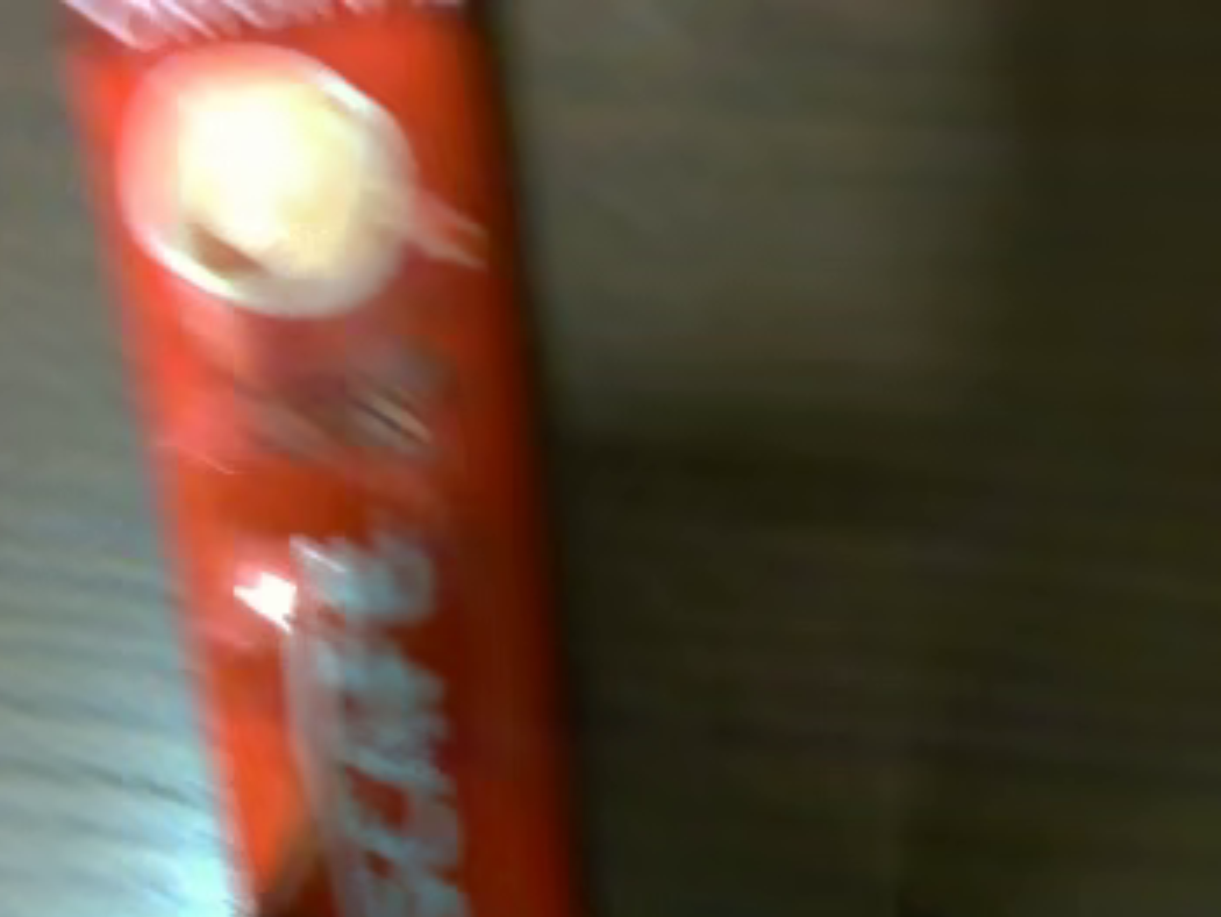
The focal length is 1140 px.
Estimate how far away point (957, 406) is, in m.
0.09
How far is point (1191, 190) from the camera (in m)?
0.09
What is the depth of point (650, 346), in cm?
9.0
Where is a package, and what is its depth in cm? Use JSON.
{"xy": [294, 134], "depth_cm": 8.0}
